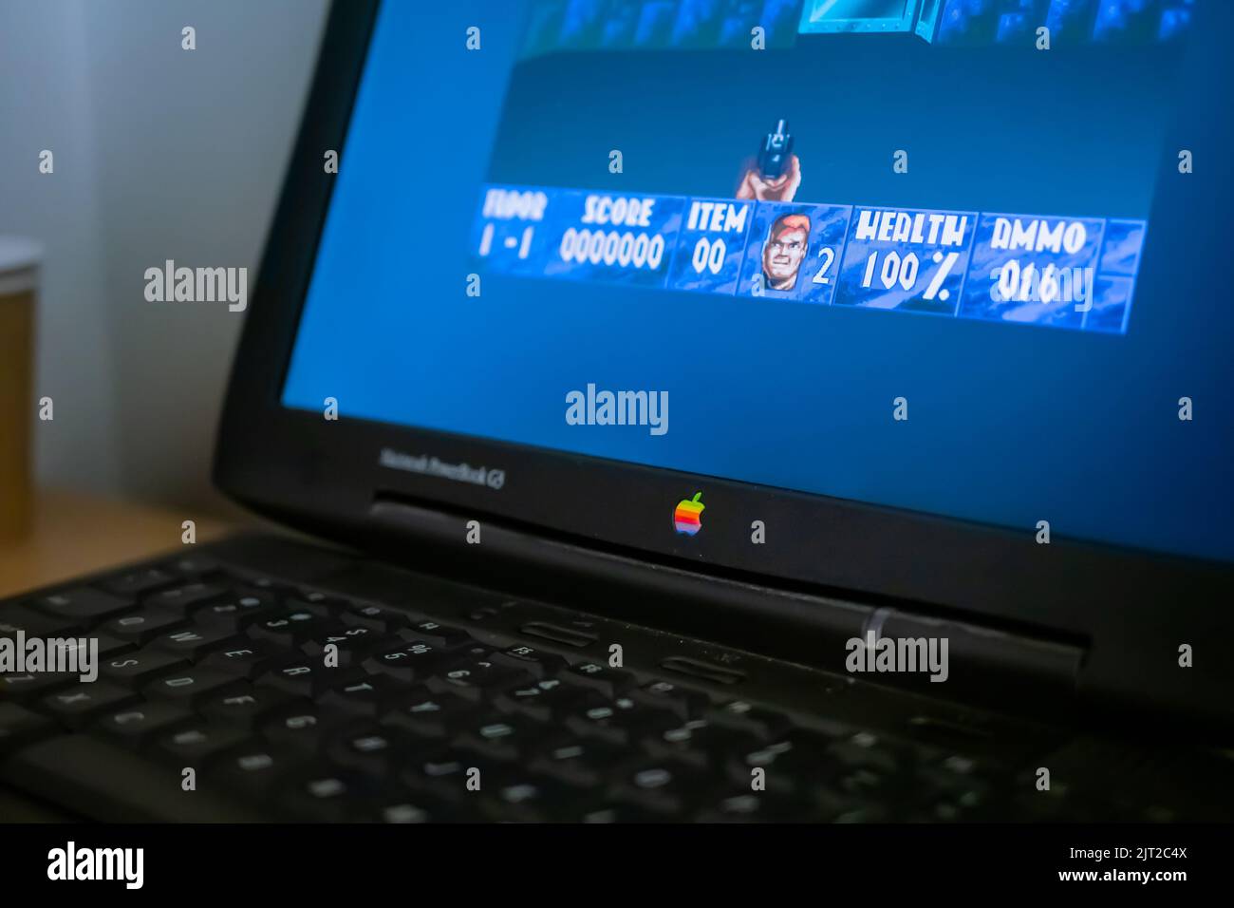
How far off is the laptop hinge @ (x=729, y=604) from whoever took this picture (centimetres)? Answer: The laptop hinge @ (x=729, y=604) sits about 47.7 cm away.
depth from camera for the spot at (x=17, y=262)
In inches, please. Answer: Looks like 23.0 in.
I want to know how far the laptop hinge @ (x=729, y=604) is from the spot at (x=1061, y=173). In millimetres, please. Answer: Just about 128 mm.
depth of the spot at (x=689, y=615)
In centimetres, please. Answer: Its depth is about 48.4 cm.
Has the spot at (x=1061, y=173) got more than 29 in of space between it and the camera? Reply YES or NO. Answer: NO
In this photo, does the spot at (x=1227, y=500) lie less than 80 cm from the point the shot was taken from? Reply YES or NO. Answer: YES
